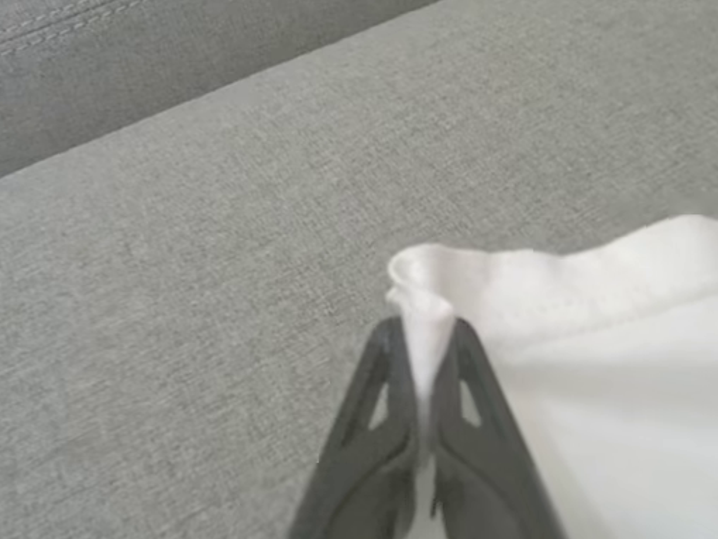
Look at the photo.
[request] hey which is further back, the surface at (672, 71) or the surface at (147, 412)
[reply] the surface at (672, 71)
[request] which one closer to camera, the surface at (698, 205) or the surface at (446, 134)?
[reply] the surface at (698, 205)
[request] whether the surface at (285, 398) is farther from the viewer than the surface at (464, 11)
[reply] nope
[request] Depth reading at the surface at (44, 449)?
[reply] roughly 16.1 centimeters
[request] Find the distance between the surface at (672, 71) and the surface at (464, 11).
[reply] roughly 8.0 centimeters
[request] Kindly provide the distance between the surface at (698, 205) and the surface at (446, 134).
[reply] roughly 7.3 centimeters
